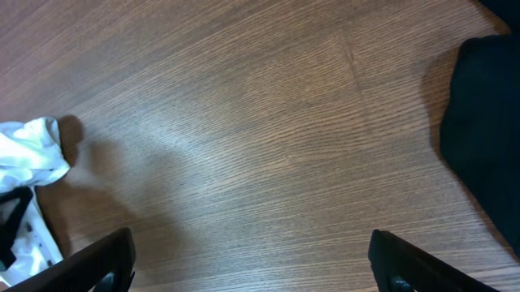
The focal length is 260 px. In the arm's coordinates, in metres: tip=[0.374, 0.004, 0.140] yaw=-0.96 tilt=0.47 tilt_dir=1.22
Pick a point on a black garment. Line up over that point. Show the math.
Black garment: pixel (481, 122)
Where the gripper would land: (304, 175)
Error right in the image ≈ 0.128 m
Error up in the image ≈ 0.047 m
Image right, in the arm's axes = (cos(yaw), sin(yaw)) = (cos(-0.96), sin(-0.96)) = (0.574, -0.819)
Image up, in the arm's axes = (-sin(yaw), cos(yaw)) = (0.819, 0.574)
Move = error right × image right + error up × image up = 0.128 × (0.574, -0.819) + 0.047 × (0.819, 0.574) = (0.112, -0.078) m
Goal = tip + move = (0.374, 0.004) + (0.112, -0.078) = (0.486, -0.074) m
Length of the move = √(0.112² + (-0.078)²) = 0.136 m
Lined up already (within 0.02 m)? 0.136 ≥ 0.02, so no
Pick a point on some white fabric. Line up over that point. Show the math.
White fabric: pixel (33, 163)
Where the gripper would land: (304, 175)
Error right in the image ≈ -0.318 m
Error up in the image ≈ 0.001 m
Image right, in the arm's axes = (cos(yaw), sin(yaw)) = (cos(-0.96), sin(-0.96)) = (0.574, -0.819)
Image up, in the arm's axes = (-sin(yaw), cos(yaw)) = (0.819, 0.574)
Move = error right × image right + error up × image up = -0.318 × (0.574, -0.819) + 0.001 × (0.819, 0.574) = (-0.182, 0.261) m
Goal = tip + move = (0.374, 0.004) + (-0.182, 0.261) = (0.192, 0.265) m
Length of the move = √((-0.182)² + 0.261²) = 0.318 m
Lined up already (within 0.02 m)? 0.318 ≥ 0.02, so no
